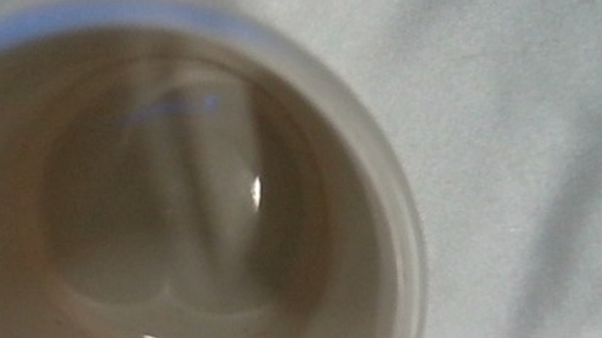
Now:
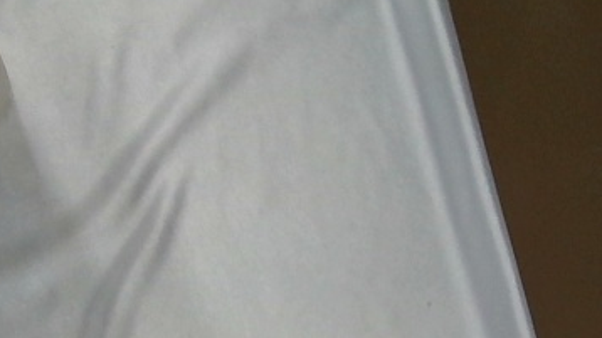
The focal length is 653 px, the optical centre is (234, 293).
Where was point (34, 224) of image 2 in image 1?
out of view
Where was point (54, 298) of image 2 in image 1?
out of view
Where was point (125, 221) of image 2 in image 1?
out of view
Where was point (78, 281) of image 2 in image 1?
out of view
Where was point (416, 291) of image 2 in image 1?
out of view
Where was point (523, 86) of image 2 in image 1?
out of view
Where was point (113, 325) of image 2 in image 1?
out of view
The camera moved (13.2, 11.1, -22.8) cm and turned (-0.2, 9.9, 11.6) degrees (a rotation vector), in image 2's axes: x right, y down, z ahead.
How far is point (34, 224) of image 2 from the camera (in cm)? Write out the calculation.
Match in image 1: out of view, so can't triangulate
Depth ≈ 43.6 cm
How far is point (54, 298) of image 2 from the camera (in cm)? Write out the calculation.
Match in image 1: out of view, so can't triangulate
Depth ≈ 44.7 cm
